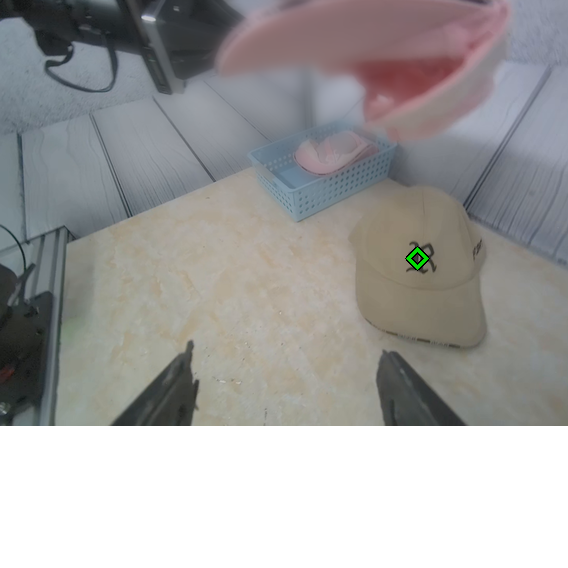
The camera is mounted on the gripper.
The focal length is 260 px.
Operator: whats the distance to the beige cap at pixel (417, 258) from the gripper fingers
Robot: roughly 12.5 inches
